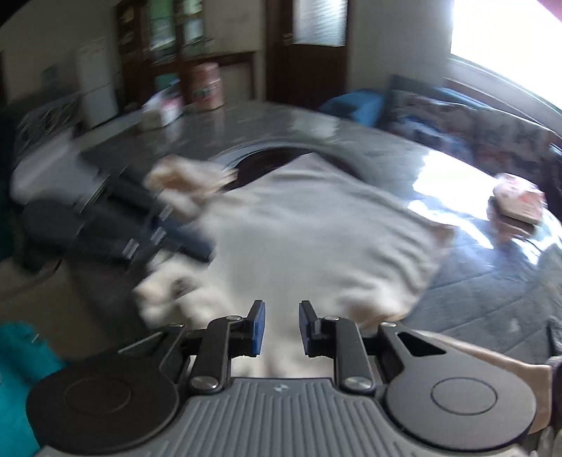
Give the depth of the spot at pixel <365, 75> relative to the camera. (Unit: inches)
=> 65.1 inches
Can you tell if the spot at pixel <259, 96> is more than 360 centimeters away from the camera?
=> No
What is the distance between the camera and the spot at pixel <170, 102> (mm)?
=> 625 millimeters
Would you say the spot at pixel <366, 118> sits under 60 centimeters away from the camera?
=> No
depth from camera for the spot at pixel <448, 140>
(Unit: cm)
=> 127.7 centimeters
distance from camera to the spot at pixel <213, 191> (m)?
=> 0.368 meters
